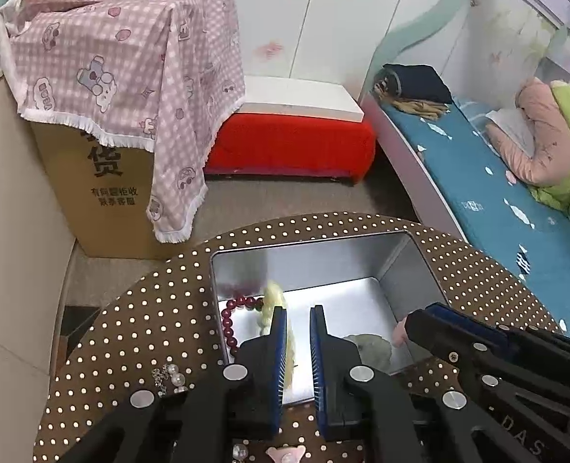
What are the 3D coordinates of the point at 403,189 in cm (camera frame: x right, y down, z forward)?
(63.3, -22.8, 152.0)

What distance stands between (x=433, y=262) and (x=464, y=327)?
0.163 m

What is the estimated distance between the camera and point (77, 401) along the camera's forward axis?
0.497 ft

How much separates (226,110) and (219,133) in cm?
10.5

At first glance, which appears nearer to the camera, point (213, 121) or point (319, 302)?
point (319, 302)

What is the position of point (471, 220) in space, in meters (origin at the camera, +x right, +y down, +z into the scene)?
(0.573, -0.037, 0.807)

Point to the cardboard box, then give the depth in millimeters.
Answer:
[104, 186], 762 millimeters

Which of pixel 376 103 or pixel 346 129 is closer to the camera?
pixel 346 129

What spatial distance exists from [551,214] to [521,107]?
57.2 centimetres

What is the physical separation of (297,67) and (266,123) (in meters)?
0.427

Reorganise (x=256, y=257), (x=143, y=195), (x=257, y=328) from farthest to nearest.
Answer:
(x=143, y=195)
(x=257, y=328)
(x=256, y=257)

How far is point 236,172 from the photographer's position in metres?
1.284

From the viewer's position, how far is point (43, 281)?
2.290ft

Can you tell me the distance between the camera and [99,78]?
0.492m

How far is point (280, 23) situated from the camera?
110.3cm

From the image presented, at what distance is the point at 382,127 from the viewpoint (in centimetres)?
124.8

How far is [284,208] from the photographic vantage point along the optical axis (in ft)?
4.251

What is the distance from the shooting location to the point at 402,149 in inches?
43.78
